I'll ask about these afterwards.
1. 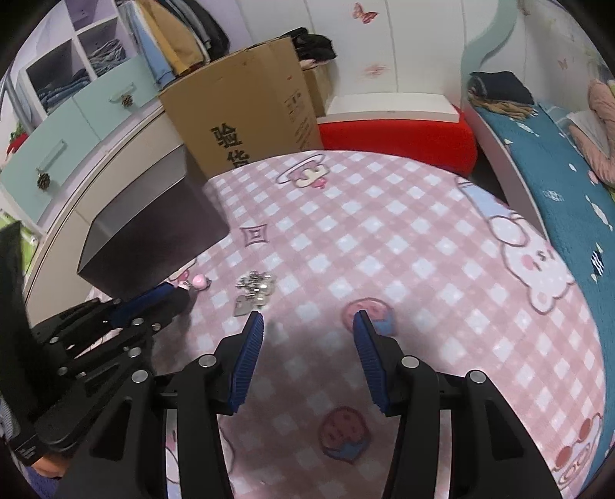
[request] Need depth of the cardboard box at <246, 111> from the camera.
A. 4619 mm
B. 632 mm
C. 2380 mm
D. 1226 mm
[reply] B
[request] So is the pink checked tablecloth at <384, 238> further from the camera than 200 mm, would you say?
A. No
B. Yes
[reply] A
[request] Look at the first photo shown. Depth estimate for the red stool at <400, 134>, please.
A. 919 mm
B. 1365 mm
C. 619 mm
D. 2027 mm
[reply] A
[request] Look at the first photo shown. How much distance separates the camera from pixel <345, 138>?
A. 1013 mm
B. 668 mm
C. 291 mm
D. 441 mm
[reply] A
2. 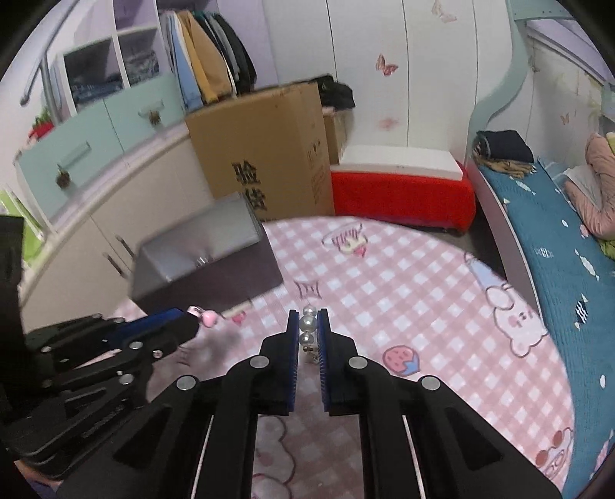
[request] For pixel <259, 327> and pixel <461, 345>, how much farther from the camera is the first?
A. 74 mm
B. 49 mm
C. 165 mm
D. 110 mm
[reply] B
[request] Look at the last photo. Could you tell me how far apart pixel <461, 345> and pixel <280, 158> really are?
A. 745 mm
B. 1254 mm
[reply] A
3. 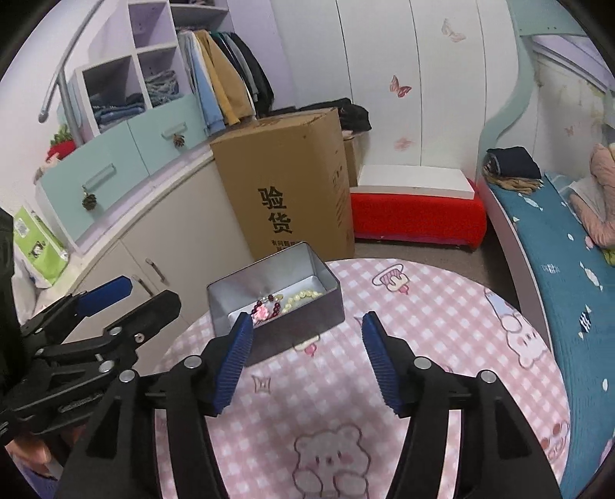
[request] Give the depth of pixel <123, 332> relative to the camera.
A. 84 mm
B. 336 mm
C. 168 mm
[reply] A
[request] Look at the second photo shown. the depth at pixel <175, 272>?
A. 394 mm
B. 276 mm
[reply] B
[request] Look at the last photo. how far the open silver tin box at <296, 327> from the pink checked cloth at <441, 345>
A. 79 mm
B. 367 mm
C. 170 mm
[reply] C
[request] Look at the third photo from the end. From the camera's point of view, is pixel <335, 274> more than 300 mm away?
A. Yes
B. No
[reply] B
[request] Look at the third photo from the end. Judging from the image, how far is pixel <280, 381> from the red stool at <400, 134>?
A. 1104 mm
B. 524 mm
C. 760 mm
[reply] A
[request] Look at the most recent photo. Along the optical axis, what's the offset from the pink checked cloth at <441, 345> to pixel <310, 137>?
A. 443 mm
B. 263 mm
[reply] A
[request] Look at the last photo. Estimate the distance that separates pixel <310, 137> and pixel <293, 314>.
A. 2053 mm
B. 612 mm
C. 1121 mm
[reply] B
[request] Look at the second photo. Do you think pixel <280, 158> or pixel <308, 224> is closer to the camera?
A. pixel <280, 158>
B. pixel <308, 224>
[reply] B
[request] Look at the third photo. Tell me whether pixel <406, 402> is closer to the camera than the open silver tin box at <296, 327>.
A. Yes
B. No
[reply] A
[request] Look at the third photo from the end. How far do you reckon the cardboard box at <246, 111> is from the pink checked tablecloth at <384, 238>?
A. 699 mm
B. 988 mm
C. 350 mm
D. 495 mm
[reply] A
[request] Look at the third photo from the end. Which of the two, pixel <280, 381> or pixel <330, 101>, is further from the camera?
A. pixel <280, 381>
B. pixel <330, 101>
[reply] B
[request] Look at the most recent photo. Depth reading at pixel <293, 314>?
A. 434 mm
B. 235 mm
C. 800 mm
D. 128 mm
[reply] B
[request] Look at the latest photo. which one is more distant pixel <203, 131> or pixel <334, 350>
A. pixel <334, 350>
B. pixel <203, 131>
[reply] B
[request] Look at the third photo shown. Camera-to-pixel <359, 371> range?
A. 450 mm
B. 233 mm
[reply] B
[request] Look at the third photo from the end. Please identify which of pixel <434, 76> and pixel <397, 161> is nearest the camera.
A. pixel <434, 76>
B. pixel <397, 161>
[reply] B
